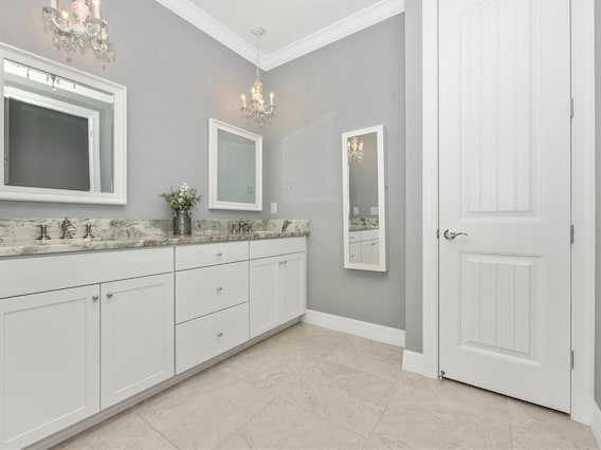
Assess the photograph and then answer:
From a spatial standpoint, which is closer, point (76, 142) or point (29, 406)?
point (29, 406)

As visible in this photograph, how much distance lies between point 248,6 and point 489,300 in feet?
9.48

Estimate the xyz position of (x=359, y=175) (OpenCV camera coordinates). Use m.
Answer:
(0.52, -0.44, 2.52)

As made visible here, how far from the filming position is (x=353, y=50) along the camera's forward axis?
8.52 ft

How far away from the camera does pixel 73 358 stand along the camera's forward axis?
4.17 feet

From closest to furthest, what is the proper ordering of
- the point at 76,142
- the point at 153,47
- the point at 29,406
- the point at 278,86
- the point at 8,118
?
1. the point at 29,406
2. the point at 8,118
3. the point at 76,142
4. the point at 153,47
5. the point at 278,86

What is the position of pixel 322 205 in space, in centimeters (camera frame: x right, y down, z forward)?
(21, -19, 278)

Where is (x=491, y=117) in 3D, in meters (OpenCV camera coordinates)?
(1.14, -0.64, 1.70)

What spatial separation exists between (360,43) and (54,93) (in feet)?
7.77

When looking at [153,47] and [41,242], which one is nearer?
[41,242]

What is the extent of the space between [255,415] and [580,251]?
190cm

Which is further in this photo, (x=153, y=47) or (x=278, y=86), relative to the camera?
(x=278, y=86)

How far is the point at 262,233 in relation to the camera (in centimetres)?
233

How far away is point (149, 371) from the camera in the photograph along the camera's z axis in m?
1.56

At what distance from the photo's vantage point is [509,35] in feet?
5.43

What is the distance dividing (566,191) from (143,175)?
2648 millimetres

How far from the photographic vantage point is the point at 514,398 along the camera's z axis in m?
1.65

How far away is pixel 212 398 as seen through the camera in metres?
1.62

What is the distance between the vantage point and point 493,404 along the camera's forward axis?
1611mm

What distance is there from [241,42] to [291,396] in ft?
10.2

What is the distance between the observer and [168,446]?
1.28 meters

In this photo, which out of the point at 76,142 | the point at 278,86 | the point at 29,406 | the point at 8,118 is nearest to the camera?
the point at 29,406

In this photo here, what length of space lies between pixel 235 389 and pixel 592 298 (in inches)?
78.5
